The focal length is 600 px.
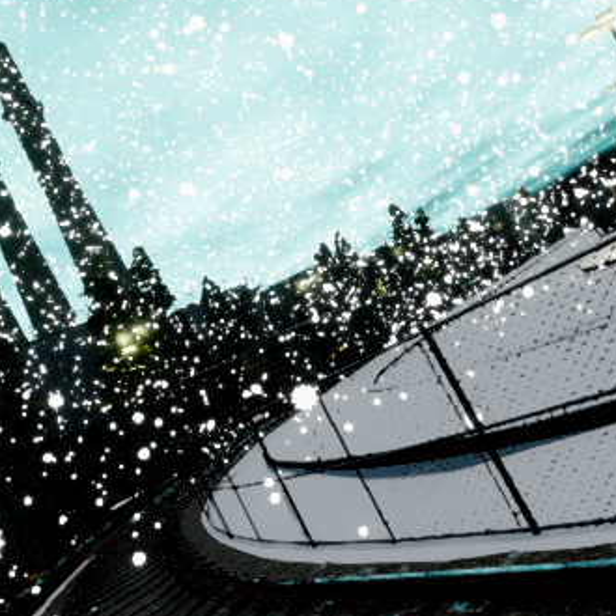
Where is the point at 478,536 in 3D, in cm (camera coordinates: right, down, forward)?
(171, 232, 609)

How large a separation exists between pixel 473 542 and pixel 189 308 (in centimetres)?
5841

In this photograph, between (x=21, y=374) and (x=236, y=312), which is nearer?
(x=21, y=374)

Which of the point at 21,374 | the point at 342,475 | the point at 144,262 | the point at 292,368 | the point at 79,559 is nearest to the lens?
the point at 342,475

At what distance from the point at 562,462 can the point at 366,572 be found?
8.34 ft

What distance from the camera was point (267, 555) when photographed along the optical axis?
9406mm

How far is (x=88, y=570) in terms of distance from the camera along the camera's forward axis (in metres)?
15.2

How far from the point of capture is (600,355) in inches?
398

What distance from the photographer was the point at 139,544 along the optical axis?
16.6 metres

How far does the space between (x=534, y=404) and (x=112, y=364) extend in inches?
1411

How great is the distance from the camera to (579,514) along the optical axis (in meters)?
5.43

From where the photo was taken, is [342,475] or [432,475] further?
[342,475]

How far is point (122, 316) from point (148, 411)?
1291 centimetres

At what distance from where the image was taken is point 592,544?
4830mm

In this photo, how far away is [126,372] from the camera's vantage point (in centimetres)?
4126

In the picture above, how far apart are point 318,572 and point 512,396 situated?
492 centimetres

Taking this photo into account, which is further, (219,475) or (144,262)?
(144,262)

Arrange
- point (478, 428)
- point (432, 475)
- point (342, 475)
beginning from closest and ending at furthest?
point (478, 428), point (432, 475), point (342, 475)

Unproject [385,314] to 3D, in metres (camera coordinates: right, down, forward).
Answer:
(6.92, 0.69, 54.35)

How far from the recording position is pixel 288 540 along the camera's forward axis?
31.6ft

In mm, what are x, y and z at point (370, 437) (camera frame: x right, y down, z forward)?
(1415, 3020, 13854)

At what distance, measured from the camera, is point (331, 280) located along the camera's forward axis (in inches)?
2905

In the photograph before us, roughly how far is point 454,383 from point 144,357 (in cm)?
3930
